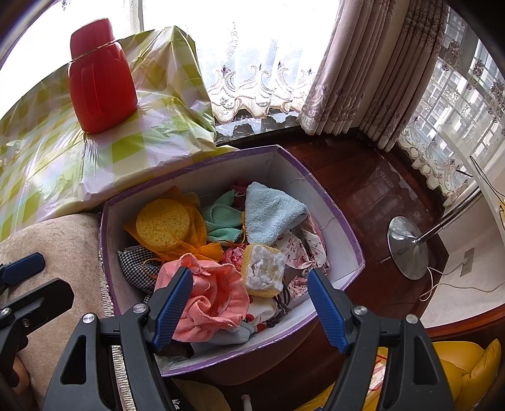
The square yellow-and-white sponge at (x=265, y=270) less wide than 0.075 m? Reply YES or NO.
YES
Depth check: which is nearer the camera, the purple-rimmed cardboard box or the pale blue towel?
Looks like the purple-rimmed cardboard box.
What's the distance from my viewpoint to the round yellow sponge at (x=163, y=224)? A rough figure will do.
It's 0.25 m away.
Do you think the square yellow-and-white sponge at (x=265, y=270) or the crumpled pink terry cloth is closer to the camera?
The nearer one is the crumpled pink terry cloth.
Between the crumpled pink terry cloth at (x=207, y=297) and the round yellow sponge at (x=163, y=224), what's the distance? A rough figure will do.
Straight line: 0.13 m.
